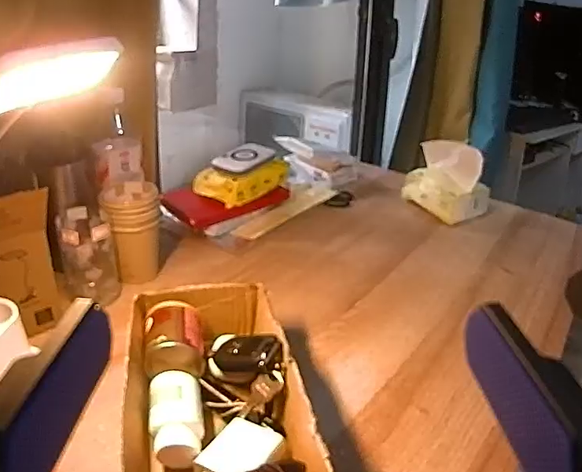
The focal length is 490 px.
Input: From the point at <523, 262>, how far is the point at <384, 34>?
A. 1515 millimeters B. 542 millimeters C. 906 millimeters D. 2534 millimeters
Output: C.
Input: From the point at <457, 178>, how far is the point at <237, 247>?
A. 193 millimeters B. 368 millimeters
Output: B.
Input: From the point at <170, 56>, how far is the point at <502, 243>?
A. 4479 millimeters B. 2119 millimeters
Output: B.
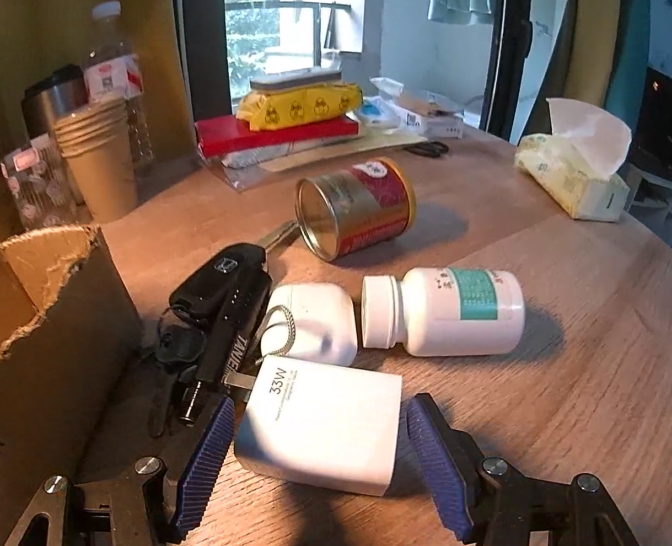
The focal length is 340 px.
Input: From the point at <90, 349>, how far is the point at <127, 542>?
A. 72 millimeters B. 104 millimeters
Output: B.
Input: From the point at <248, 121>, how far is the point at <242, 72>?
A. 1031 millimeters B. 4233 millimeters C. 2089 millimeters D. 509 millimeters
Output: C.
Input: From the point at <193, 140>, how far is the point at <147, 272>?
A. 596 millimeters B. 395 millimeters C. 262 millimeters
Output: C.
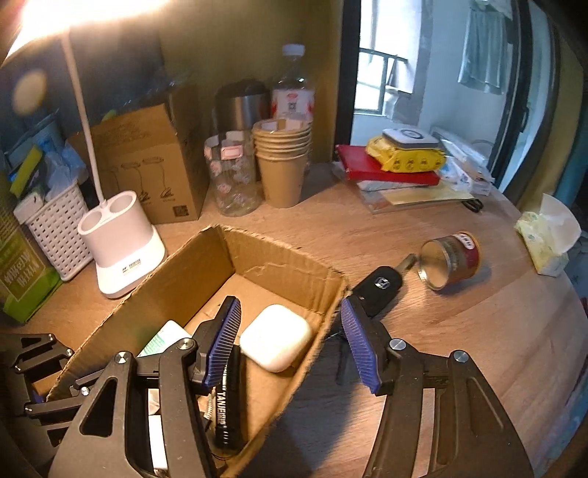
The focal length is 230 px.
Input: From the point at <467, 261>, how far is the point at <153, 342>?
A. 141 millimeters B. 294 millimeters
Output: B.
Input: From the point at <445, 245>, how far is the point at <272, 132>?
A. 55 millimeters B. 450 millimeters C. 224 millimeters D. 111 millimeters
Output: C.
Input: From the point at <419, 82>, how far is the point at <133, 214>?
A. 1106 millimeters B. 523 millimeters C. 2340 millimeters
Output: C.
